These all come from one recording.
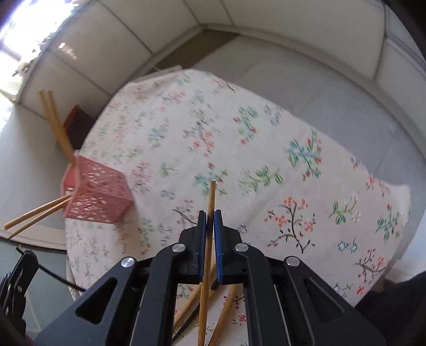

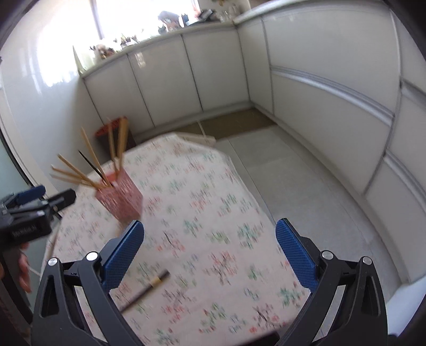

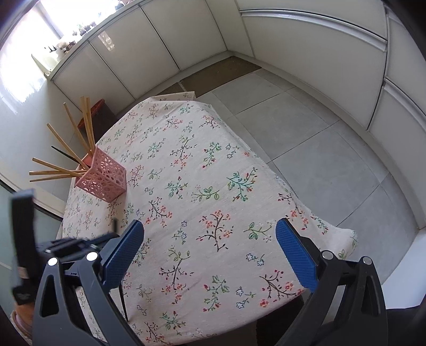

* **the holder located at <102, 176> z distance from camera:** 27.1 centimetres
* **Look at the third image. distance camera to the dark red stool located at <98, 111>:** 78.6 centimetres
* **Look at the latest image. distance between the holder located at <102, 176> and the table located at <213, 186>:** 21.6 centimetres
